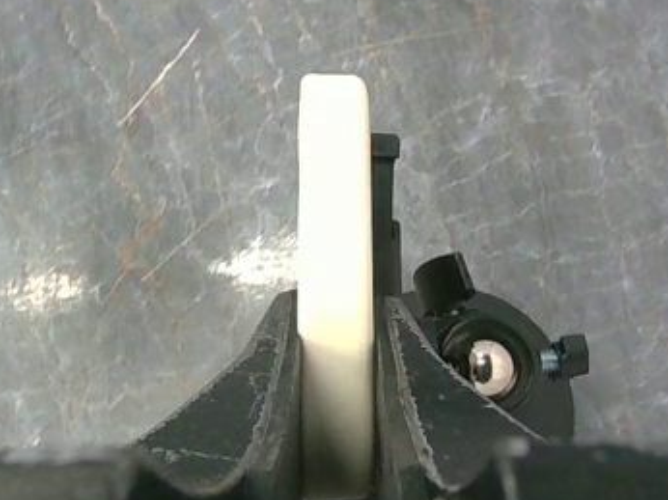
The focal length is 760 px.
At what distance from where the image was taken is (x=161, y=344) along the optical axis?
373mm

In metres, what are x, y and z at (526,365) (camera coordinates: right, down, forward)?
(0.063, 0.038, 0.248)

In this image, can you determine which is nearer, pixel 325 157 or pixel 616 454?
pixel 616 454

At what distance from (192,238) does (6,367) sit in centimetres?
11.0

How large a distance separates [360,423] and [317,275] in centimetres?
2.3

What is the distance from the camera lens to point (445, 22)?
40.5 cm

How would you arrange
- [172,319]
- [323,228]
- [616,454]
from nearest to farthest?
[616,454]
[323,228]
[172,319]

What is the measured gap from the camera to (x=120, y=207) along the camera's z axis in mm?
395

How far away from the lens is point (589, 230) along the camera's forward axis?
366mm

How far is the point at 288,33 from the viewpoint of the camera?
413 mm

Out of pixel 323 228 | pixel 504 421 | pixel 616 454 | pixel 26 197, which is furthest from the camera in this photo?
pixel 26 197

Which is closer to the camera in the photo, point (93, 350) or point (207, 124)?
point (93, 350)

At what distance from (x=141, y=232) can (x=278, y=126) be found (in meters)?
0.090

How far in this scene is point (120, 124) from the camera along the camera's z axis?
408 mm

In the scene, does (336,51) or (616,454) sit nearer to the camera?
(616,454)

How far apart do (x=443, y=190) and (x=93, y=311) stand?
0.608 ft

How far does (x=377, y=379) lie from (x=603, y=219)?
10.98 inches

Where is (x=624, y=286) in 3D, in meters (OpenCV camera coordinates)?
(0.139, 0.017, 0.357)

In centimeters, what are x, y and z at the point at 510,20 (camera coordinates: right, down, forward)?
(9.6, -12.5, 40.2)

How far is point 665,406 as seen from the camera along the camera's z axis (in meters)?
0.340

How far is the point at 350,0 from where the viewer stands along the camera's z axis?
415mm

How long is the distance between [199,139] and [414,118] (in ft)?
0.373

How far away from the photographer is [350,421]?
4.47 inches
